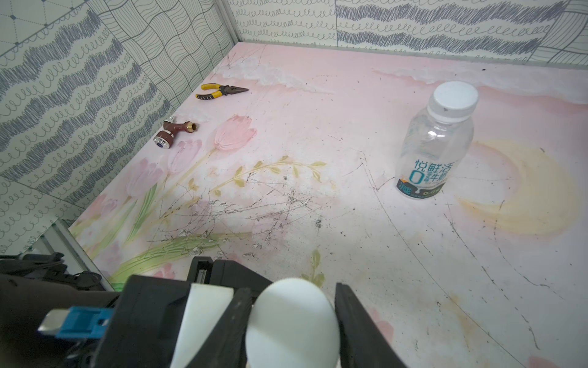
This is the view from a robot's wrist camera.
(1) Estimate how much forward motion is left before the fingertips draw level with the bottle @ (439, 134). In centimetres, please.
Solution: 16.3 cm
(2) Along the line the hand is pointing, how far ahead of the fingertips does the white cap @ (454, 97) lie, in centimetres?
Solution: 15.7 cm
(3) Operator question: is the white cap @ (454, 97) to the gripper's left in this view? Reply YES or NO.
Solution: NO
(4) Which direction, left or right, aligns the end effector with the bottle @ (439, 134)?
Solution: Right
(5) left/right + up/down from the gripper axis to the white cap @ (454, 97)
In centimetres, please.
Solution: Right 16.1 cm, up 6.4 cm
